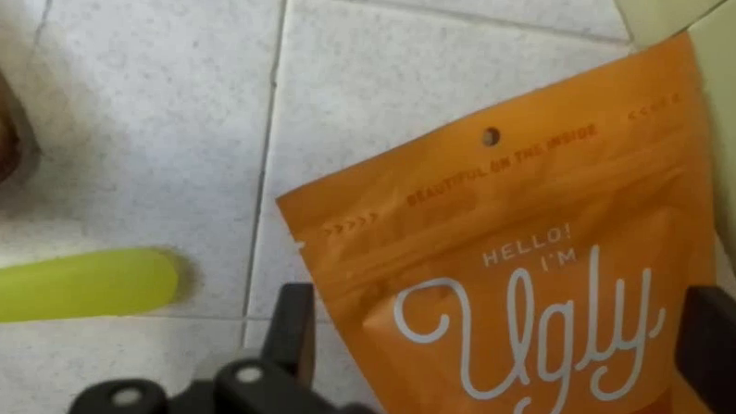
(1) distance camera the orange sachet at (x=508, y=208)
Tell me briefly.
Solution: The camera is 21.9 centimetres from the orange sachet at (x=508, y=208).
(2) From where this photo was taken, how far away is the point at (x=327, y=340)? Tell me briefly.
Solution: About 23.8 centimetres.
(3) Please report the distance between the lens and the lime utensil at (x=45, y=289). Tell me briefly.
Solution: The lime utensil at (x=45, y=289) sits about 20.4 centimetres away.
